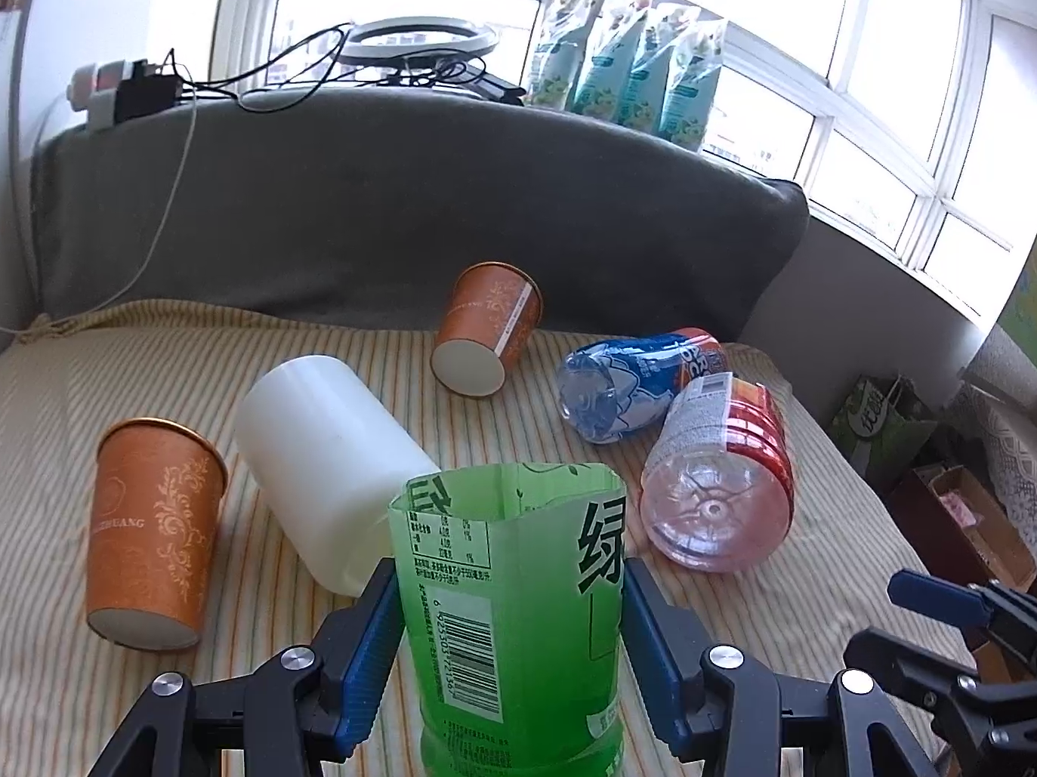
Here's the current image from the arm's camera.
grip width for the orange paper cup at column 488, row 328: 5.6 centimeters.
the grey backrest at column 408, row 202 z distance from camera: 34.4 centimeters.
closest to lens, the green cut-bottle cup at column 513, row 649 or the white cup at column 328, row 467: The green cut-bottle cup.
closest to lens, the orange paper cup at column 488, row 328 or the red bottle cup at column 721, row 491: The red bottle cup.
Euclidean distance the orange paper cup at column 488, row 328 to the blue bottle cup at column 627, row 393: 9.6 centimeters.
